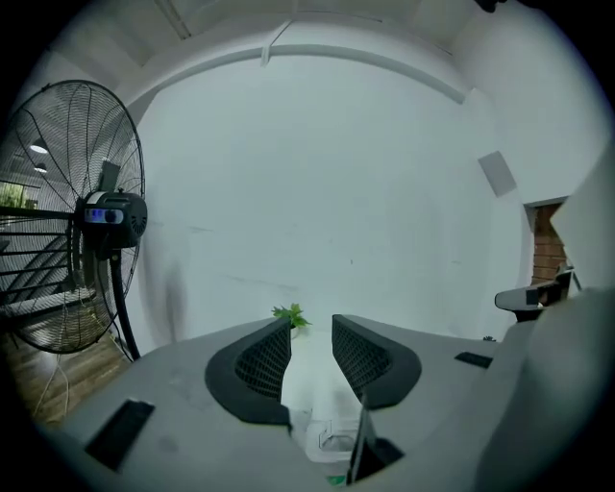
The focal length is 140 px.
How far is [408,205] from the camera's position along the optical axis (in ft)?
1.43

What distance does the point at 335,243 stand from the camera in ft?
1.45

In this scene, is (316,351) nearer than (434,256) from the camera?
Yes

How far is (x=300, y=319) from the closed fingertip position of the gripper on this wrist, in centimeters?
32.8

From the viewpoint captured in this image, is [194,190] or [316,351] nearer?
[316,351]

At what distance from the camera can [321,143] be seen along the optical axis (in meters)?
0.44

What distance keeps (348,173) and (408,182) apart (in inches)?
8.92

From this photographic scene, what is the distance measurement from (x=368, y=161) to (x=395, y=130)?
215 millimetres

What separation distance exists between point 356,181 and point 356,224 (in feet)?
0.47

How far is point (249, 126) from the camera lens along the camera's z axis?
439 mm

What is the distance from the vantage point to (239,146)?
1.448 ft

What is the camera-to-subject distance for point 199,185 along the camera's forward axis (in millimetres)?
446

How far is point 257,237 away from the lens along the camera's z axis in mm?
446

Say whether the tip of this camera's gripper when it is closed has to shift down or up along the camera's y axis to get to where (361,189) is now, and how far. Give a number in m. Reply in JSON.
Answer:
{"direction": "up", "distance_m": 0.234}

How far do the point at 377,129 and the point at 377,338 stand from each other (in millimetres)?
648

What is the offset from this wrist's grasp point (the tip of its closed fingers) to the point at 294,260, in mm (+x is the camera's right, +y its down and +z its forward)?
(-54, -5, 335)

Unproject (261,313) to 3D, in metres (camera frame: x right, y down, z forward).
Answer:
(-0.158, 0.229, 0.447)

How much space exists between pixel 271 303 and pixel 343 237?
312mm

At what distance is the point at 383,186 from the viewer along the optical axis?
1.430 feet

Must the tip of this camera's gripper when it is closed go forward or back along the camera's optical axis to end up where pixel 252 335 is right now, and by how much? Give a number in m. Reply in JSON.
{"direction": "back", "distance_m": 0.035}

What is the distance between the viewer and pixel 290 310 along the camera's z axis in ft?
1.30

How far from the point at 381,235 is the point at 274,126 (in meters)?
0.54

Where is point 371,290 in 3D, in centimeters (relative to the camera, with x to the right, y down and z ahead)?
(20.2, 14.8, 44.0)

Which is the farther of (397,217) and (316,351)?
(397,217)

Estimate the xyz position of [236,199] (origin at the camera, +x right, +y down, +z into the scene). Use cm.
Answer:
(-24.2, -15.5, 44.5)
